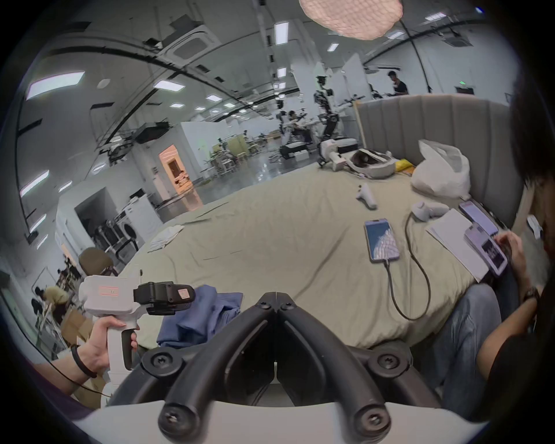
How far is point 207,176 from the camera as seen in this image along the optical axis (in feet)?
21.082

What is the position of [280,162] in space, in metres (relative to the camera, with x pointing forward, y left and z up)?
(4.130, -0.077, 1.575)

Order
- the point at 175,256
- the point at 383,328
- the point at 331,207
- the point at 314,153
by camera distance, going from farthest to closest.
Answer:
the point at 314,153 > the point at 175,256 > the point at 331,207 > the point at 383,328

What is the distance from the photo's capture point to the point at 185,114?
5.738 metres

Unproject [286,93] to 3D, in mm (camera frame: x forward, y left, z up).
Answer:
(6071, -389, 5945)

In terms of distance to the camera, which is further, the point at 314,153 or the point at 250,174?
the point at 250,174

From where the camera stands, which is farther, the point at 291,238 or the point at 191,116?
the point at 191,116

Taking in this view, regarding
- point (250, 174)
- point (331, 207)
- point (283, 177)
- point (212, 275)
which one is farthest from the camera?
point (250, 174)

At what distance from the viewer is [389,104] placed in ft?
1.869

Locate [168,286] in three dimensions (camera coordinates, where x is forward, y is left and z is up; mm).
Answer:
(232, 191, -112)

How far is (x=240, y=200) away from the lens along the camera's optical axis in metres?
1.002

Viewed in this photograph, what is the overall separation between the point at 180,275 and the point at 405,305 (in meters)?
0.692

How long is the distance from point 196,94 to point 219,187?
17.292ft

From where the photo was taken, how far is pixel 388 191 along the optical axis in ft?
1.736

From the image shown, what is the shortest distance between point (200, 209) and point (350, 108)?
363.8cm

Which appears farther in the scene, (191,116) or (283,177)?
(191,116)

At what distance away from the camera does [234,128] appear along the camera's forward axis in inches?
261.52

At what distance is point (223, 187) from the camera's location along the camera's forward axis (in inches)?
163.27

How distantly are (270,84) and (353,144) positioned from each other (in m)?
6.646

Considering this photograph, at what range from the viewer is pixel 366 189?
0.529 m

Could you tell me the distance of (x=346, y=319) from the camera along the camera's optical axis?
256 millimetres

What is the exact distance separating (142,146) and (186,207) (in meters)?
5.200

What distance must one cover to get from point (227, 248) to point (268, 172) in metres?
3.288
